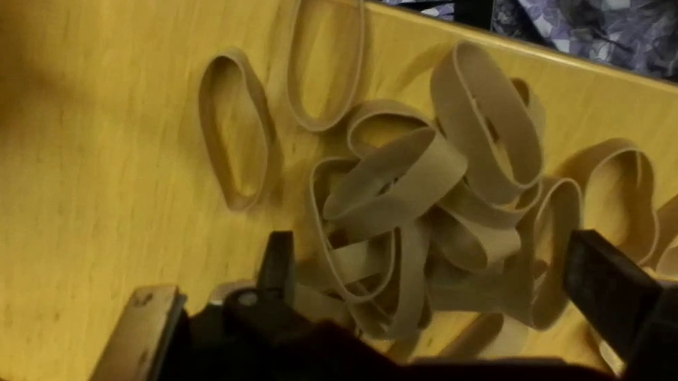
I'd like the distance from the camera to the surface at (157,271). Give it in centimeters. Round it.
about 20 centimeters
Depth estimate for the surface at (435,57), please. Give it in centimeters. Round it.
about 17 centimeters
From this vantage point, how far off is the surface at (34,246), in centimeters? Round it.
about 20 centimeters
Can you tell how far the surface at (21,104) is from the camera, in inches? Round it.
about 7 inches
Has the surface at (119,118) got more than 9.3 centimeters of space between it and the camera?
yep
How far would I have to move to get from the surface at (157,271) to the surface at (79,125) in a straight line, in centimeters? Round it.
about 6 centimeters
